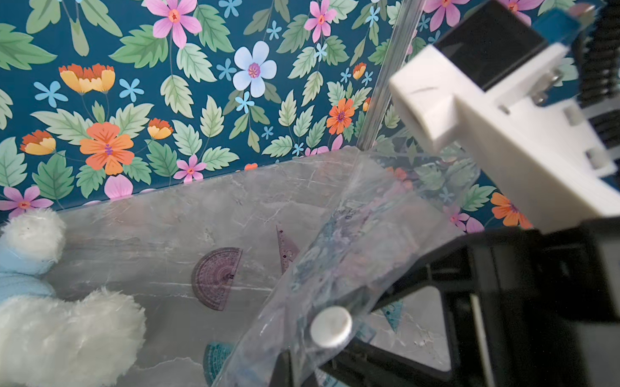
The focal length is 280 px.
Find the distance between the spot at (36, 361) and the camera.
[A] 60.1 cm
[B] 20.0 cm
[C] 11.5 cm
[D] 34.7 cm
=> [B]
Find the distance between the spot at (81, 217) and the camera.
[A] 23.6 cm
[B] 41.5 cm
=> [B]
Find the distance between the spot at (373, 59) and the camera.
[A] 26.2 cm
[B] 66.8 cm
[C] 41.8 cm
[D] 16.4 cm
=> [B]
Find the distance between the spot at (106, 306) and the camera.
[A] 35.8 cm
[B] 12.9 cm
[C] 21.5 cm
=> [C]
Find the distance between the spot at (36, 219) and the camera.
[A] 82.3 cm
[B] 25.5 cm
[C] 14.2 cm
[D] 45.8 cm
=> [B]
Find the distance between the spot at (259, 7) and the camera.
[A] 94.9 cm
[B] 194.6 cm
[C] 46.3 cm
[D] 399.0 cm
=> [C]
